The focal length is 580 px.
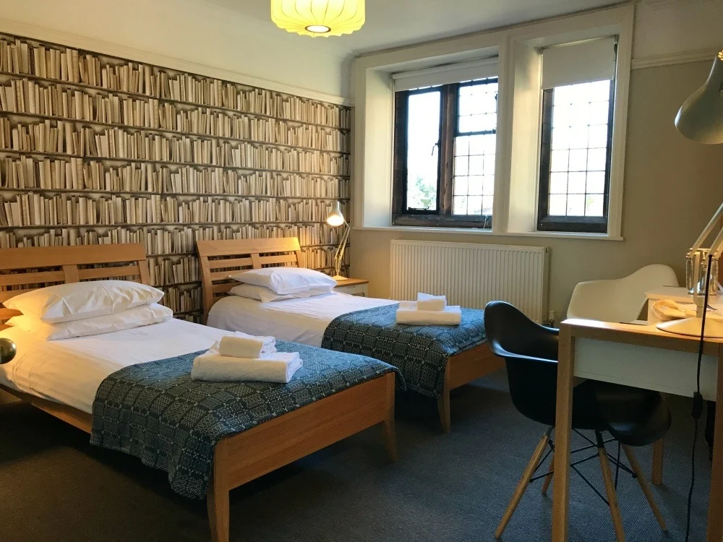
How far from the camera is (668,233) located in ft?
13.5

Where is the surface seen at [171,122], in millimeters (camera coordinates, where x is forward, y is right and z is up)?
(4215, -1372, 1074)

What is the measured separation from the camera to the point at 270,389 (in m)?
2.36

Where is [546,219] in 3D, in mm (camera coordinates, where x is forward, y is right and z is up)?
(4938, 1571, 438)

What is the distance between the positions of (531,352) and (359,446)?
1.05 meters

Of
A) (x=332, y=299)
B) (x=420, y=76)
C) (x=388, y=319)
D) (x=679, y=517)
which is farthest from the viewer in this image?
(x=420, y=76)

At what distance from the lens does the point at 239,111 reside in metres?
4.68

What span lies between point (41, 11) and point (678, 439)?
14.4ft

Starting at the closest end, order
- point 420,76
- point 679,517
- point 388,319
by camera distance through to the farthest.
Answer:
point 679,517 → point 388,319 → point 420,76

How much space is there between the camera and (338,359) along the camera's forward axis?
282cm

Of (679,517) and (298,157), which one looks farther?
(298,157)

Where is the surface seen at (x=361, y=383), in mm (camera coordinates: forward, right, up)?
(2686, -2, -518)

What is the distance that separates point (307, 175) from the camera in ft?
17.5

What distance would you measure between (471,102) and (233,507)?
4.13 meters

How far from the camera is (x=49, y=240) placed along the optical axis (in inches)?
144

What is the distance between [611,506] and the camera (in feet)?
6.75

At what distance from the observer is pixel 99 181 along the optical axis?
152 inches

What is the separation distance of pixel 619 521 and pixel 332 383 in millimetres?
1217

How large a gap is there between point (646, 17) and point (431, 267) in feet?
8.16

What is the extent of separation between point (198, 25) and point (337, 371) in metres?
3.05

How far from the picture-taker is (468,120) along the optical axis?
534 cm

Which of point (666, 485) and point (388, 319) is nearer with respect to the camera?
point (666, 485)

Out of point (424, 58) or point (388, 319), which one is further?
point (424, 58)
